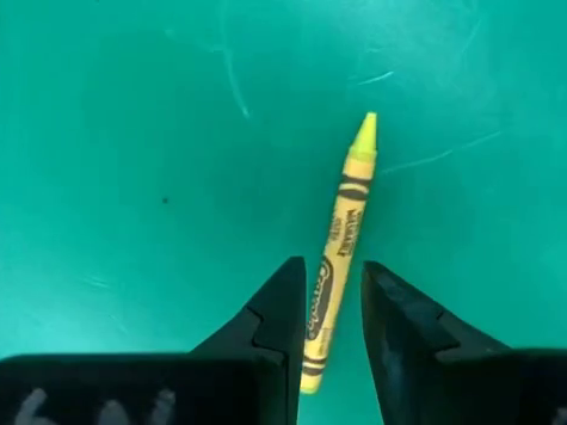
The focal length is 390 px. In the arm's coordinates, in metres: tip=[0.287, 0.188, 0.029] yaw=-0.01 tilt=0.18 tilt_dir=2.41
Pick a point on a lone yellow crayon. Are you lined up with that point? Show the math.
Lone yellow crayon: at (340, 235)
Going straight down, the gripper lands at: (328, 267)
Offset right in the picture ≈ 0.004 m
Offset up in the picture ≈ 0.010 m
Picture right, in the arm's axes = (cos(yaw), sin(yaw)) = (cos(-0.01), sin(-0.01)) = (1.000, -0.010)
Picture up, in the arm's axes = (-sin(yaw), cos(yaw)) = (0.010, 1.000)
Move = offset right * picture right + offset up * picture up = 0.004 * (1.000, -0.010) + 0.010 * (0.010, 1.000) = (0.004, 0.010) m
Target = tip + move = (0.287, 0.188) + (0.004, 0.010) = (0.291, 0.198) m
Length of the move = sqrt(0.004^2 + 0.010^2) = 0.011 m
Lined up (within 0.02 m)? 0.011 < 0.02, so yes
